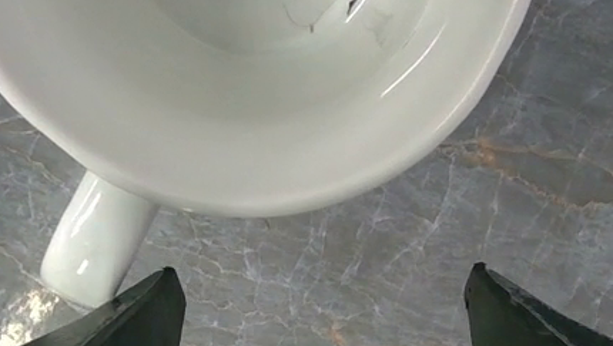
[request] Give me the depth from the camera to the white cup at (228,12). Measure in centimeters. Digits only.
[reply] 17.6
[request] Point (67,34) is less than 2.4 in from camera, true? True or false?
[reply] False.
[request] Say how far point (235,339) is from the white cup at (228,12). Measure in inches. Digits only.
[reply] 4.8
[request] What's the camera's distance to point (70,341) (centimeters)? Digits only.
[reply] 9.9
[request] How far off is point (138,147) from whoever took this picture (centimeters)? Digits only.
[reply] 10.4
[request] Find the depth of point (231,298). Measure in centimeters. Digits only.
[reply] 22.5
